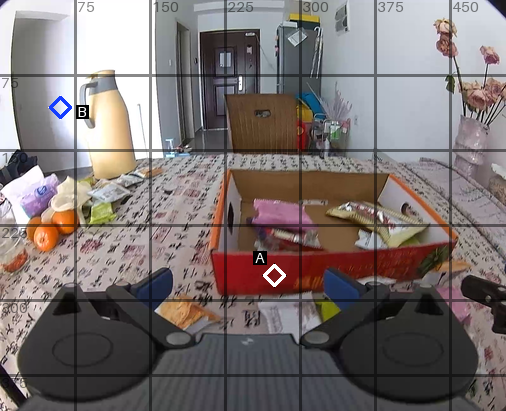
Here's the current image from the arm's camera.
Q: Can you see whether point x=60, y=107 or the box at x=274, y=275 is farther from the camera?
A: Point x=60, y=107
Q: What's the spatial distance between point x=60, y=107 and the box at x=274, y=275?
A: 3.65 m
